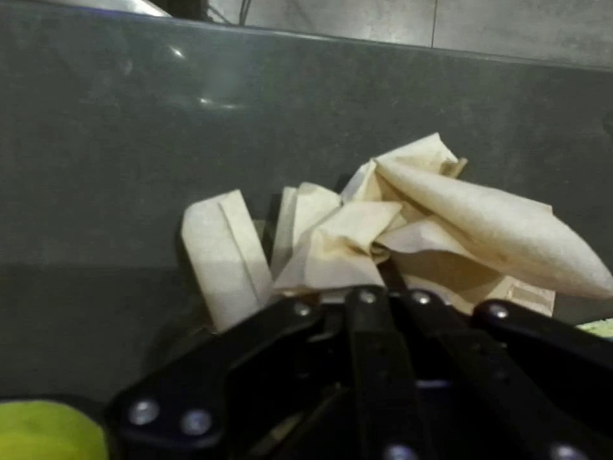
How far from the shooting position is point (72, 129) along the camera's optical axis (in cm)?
15.2

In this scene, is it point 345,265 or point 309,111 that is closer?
point 345,265

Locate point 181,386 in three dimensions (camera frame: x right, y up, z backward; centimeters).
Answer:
(-2.4, -3.0, -9.0)

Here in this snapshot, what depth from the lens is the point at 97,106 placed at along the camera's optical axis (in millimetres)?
153

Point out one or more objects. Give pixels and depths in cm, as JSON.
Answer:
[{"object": "towel", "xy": [483, 223], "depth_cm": 14.5}]

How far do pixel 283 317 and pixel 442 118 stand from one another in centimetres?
12.0

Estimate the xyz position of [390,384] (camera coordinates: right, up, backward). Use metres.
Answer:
(0.015, -0.028, -0.087)

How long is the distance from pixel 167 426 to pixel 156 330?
0.097 m

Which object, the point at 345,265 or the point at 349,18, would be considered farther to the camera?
the point at 349,18

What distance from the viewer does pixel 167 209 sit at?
0.166 m

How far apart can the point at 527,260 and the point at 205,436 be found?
10.5cm

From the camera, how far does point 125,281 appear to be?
0.545 feet

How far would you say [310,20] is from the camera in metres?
0.981

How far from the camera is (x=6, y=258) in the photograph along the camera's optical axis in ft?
0.501

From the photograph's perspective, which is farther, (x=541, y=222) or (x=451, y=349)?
(x=541, y=222)

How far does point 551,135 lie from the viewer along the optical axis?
0.212 metres

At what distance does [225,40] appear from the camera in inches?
6.38

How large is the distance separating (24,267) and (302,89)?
11.5cm
